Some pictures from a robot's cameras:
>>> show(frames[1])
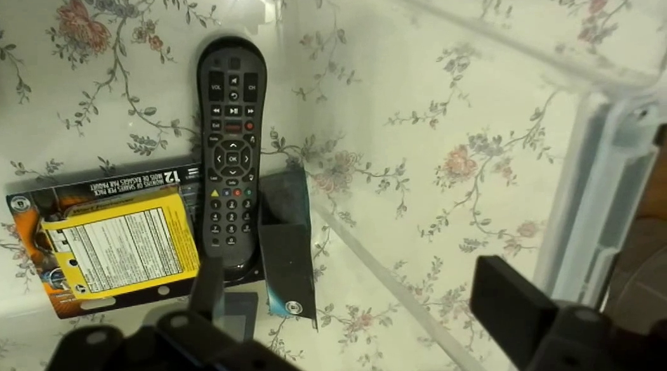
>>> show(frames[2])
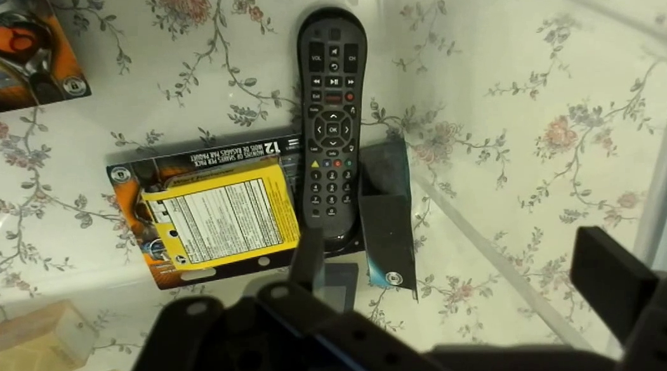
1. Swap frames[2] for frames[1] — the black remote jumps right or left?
left
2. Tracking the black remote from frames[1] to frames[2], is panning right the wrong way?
no
